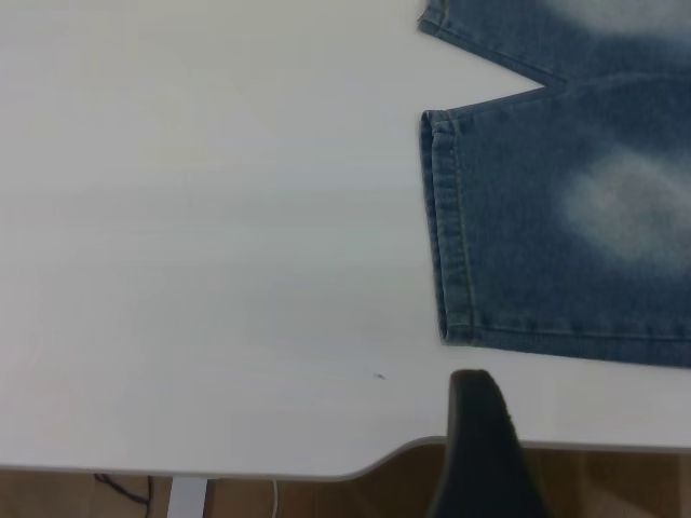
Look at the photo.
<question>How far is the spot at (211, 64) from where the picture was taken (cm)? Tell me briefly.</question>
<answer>Roughly 58.9 centimeters from the viewpoint.</answer>
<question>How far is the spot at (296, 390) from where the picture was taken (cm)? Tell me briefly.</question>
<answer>Roughly 42.4 centimeters from the viewpoint.</answer>
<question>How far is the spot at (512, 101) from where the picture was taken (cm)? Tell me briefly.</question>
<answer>Roughly 53.9 centimeters from the viewpoint.</answer>
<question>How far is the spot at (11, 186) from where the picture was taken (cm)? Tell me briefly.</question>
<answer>Roughly 52.3 centimeters from the viewpoint.</answer>
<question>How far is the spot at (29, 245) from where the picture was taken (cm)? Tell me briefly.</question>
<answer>Roughly 49.3 centimeters from the viewpoint.</answer>
